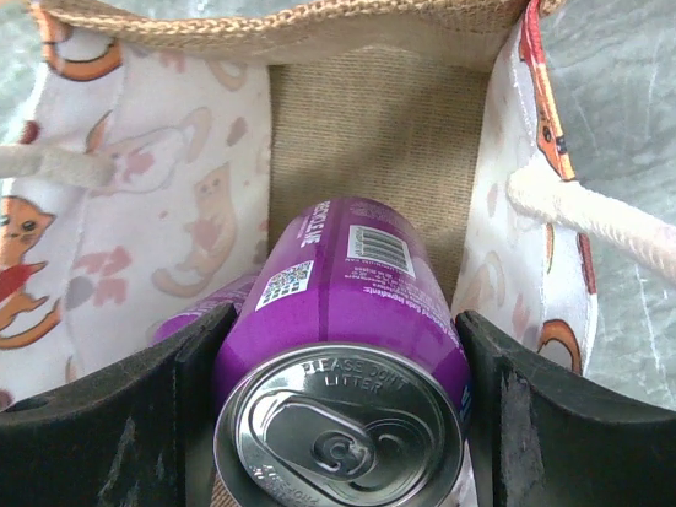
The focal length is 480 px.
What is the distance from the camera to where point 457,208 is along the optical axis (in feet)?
0.838

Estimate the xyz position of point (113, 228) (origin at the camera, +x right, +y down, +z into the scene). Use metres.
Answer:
(-0.088, -0.010, 0.195)

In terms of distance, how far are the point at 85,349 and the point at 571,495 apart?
19.1 cm

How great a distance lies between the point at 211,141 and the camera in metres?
0.223

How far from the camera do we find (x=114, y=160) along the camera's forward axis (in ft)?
0.577

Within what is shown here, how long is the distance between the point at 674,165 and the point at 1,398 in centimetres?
30.5

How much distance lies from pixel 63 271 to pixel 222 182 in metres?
0.089

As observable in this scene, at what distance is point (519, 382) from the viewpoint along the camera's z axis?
87 millimetres

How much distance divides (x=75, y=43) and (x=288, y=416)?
0.115 metres

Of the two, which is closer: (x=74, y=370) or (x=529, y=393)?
(x=529, y=393)

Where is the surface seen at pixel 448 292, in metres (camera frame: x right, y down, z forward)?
(0.061, 0.022, 0.265)

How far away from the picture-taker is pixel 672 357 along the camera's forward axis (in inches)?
9.61

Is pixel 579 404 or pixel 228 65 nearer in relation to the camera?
pixel 579 404

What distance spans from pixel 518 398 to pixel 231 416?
0.195 feet

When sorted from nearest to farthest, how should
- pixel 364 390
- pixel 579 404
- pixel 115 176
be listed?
pixel 579 404 < pixel 364 390 < pixel 115 176

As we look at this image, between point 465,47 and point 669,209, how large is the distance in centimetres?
14.2

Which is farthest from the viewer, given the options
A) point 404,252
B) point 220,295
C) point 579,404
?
point 220,295

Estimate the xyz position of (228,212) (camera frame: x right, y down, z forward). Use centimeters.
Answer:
(-5.7, -2.1, 25.7)

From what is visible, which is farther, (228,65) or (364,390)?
(228,65)

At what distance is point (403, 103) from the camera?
252mm

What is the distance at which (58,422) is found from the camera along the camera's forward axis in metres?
0.061

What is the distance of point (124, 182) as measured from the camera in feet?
0.616

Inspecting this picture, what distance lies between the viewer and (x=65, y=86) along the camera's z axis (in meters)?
0.139
